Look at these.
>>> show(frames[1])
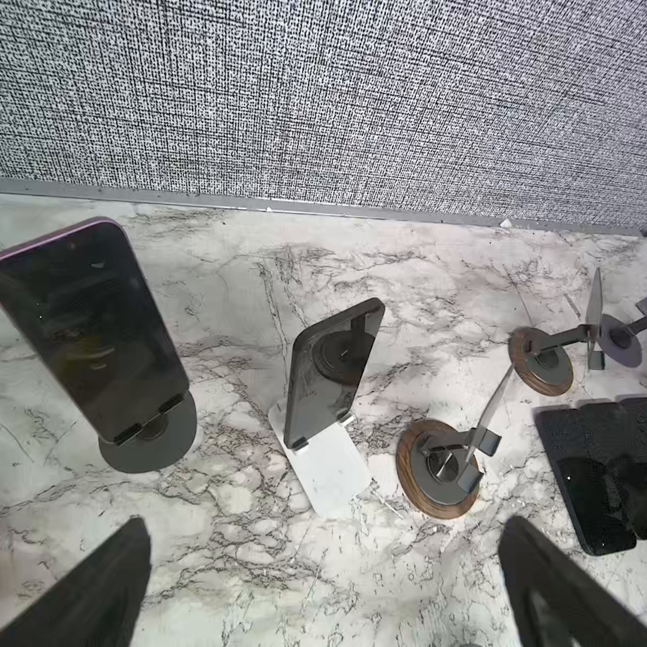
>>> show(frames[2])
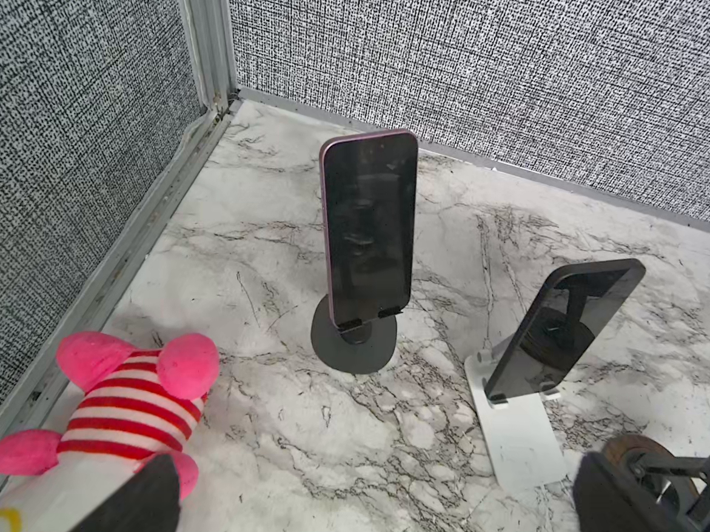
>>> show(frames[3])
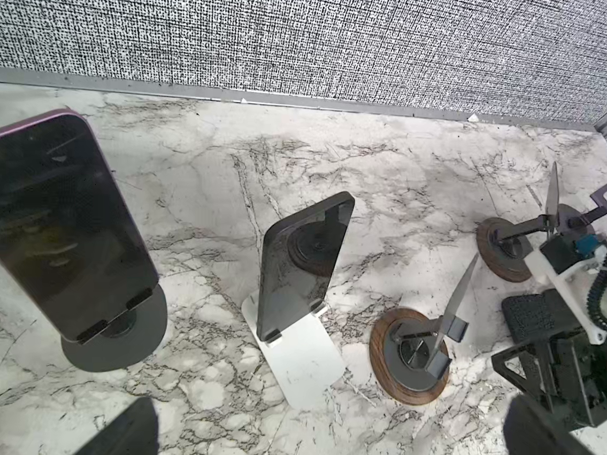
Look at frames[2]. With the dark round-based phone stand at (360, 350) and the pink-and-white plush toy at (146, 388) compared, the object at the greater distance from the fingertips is the dark round-based phone stand.
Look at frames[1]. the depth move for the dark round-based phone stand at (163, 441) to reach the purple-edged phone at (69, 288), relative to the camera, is closer
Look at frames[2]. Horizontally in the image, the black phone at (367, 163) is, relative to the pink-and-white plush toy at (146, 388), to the right.
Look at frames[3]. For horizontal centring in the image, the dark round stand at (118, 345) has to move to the right.
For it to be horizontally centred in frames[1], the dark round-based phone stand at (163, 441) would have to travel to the right.
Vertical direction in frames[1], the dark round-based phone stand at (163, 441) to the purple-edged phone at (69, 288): up.
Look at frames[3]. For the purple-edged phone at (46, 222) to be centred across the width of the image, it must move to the right.
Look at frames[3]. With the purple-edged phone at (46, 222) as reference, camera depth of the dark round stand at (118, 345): farther.
